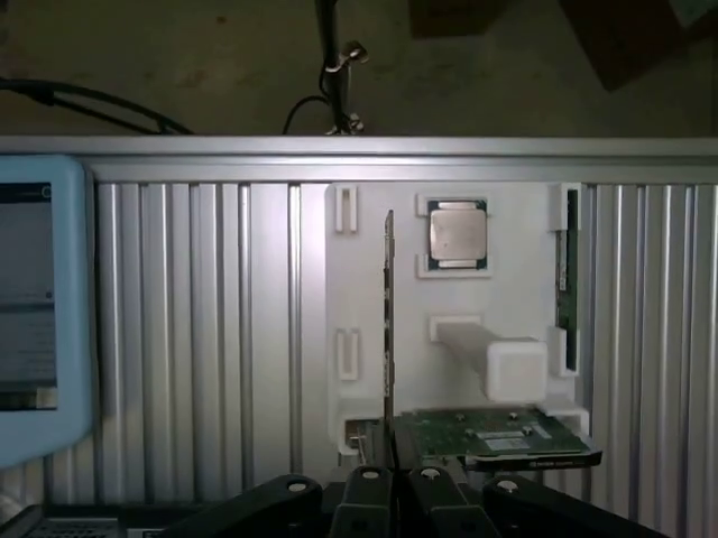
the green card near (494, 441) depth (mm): 282
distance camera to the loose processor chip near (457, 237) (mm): 324
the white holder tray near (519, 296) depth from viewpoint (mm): 338
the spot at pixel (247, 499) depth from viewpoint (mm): 93
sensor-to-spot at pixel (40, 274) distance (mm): 305
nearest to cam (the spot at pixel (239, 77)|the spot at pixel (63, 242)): spot at pixel (63, 242)
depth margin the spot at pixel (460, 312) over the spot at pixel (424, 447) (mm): 64
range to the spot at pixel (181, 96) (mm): 1165
